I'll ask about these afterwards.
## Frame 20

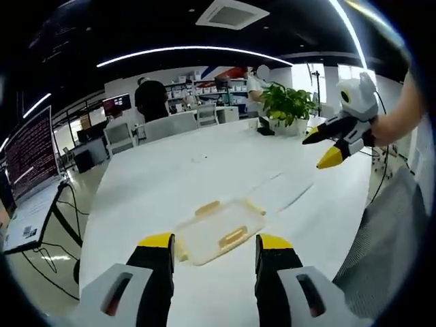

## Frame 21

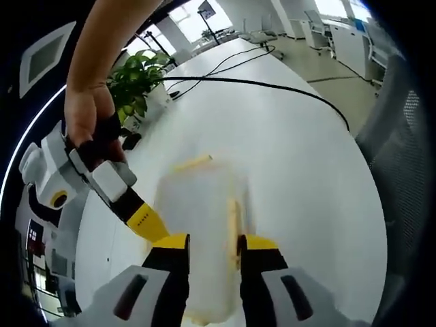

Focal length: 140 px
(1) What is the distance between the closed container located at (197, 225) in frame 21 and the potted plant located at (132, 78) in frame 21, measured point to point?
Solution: approximately 51cm
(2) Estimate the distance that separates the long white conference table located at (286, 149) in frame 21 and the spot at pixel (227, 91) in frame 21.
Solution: approximately 29cm
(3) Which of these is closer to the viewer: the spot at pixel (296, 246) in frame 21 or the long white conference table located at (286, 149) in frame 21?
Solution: the spot at pixel (296, 246) in frame 21
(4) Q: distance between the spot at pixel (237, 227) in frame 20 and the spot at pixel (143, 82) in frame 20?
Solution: approximately 268cm
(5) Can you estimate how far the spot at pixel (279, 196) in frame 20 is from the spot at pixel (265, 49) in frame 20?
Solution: approximately 616cm
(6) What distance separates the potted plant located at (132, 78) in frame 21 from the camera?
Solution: approximately 38cm
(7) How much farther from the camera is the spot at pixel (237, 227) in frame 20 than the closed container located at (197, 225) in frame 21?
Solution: 6cm
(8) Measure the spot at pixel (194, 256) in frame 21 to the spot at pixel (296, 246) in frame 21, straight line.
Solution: approximately 14cm
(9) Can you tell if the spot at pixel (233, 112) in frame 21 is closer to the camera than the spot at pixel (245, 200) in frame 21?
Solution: no
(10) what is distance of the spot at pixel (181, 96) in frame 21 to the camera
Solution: approximately 57cm
